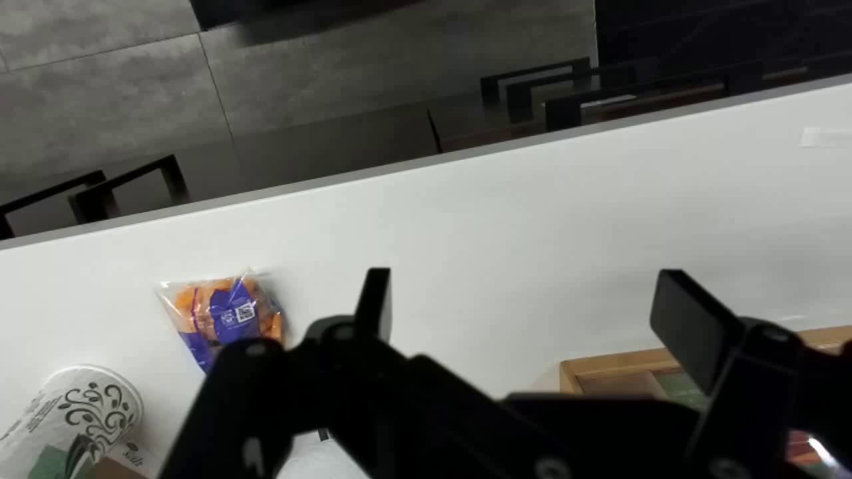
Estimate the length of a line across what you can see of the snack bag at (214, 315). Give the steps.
Real span ≈ 8.1 cm
Opposite edges: (177, 330), (268, 296)
Span in pixels = √((268 − 177)² + (330 − 296)²) = 97 px
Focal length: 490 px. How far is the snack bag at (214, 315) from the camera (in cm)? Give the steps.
Distance from the camera = focal length × real span / span in pixels = 490 × 8.1 / 97 = 40.9 cm
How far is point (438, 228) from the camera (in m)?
0.408
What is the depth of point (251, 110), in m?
1.217
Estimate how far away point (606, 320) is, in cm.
44.4
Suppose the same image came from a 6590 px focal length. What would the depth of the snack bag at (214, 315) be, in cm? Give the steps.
Distance from the camera = focal length × real span / span in pixels = 6590 × 8.1 / 97 = 550.3 cm
